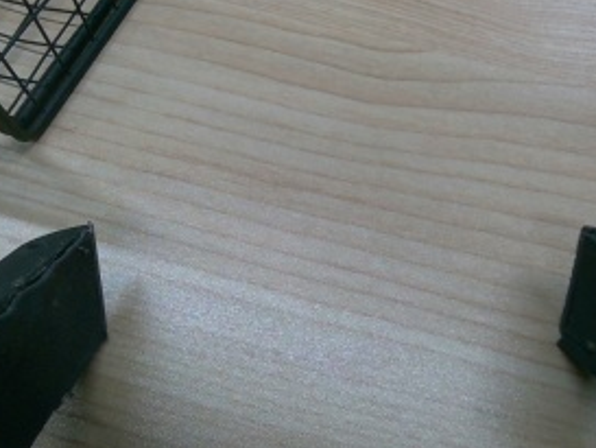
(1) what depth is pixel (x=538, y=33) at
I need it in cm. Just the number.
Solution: 13.2
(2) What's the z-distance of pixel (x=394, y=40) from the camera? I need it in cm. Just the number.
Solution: 13.1
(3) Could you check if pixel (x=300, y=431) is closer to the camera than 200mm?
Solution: Yes.
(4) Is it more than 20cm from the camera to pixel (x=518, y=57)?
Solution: No.
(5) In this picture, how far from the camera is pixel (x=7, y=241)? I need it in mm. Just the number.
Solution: 104
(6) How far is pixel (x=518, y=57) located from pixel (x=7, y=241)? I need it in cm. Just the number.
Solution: 13.6
